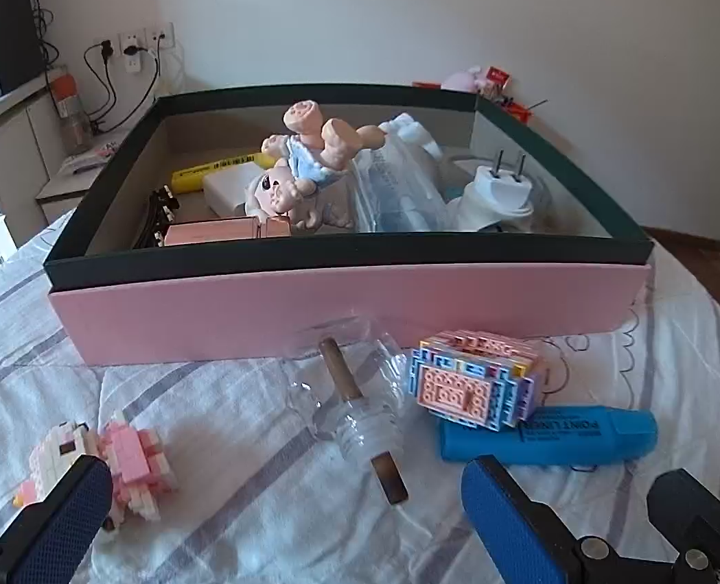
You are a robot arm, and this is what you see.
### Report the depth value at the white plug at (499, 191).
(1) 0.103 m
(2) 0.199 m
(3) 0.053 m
2

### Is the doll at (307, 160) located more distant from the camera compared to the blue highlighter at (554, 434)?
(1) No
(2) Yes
2

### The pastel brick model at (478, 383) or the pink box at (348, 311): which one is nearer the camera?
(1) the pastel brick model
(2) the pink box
1

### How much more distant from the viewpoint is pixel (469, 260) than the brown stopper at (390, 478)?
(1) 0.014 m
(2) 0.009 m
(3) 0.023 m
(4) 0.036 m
4

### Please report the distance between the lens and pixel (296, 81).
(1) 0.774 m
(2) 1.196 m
2

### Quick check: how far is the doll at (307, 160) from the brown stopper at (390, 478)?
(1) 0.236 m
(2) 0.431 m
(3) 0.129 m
3

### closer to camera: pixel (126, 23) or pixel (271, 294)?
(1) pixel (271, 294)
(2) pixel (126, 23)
1

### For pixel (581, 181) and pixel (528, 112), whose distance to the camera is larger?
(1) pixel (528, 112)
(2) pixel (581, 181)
1

